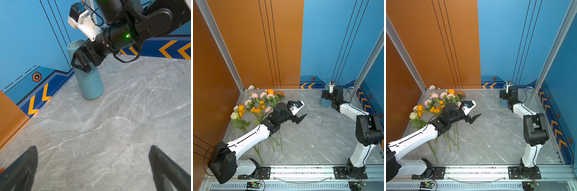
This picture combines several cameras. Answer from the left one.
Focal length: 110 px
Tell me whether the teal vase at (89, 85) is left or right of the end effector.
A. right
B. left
B. left
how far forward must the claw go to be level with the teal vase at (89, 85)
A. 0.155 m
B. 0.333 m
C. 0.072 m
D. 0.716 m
B. 0.333 m
